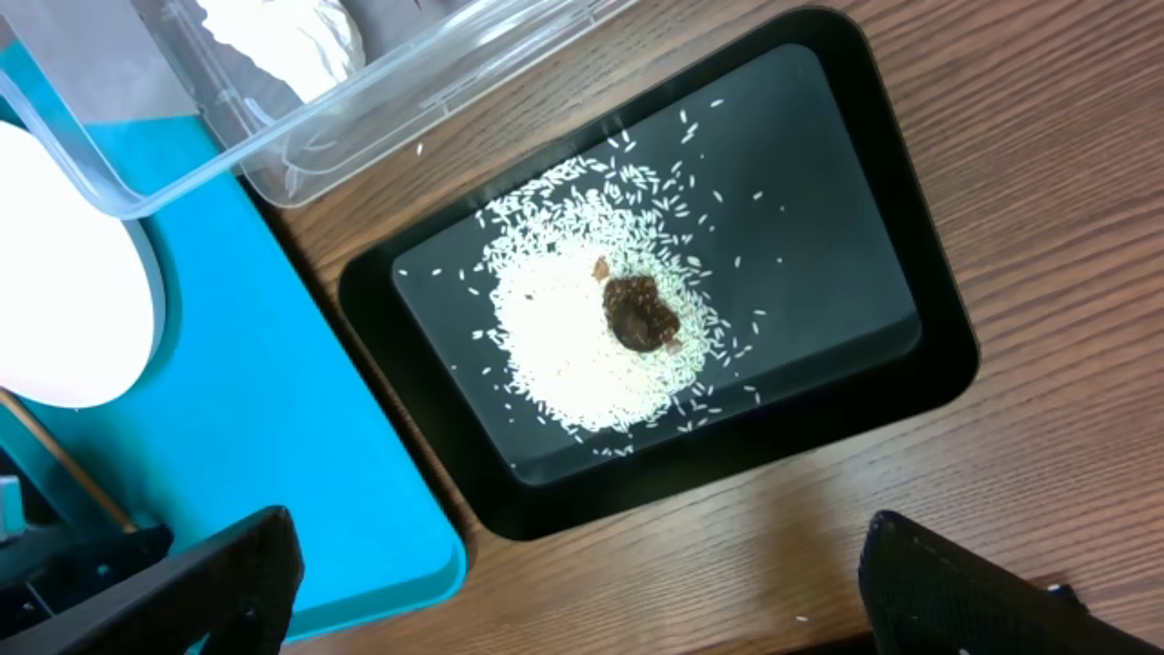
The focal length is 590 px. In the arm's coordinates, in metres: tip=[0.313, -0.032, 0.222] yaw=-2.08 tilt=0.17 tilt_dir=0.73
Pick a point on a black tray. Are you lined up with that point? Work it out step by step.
Black tray: at (862, 357)
Where the gripper would land: (649, 234)
Error right in the image ≈ 0.115 m
Error up in the image ≈ -0.060 m
Image right, in the arm's axes = (cos(yaw), sin(yaw)) = (cos(-2.08), sin(-2.08)) = (-0.487, -0.873)
Image up, in the arm's axes = (-sin(yaw), cos(yaw)) = (0.873, -0.487)
Move = error right × image right + error up × image up = 0.115 × (-0.487, -0.873) + (-0.060) × (0.873, -0.487) = (-0.108, -0.071) m
New position = tip + move = (0.313, -0.032) + (-0.108, -0.071) = (0.205, -0.103) m
Distance to move = √((-0.108)² + (-0.071)²) = 0.129 m
Lined up (within 0.02 m)? 0.129 ≥ 0.02, so no
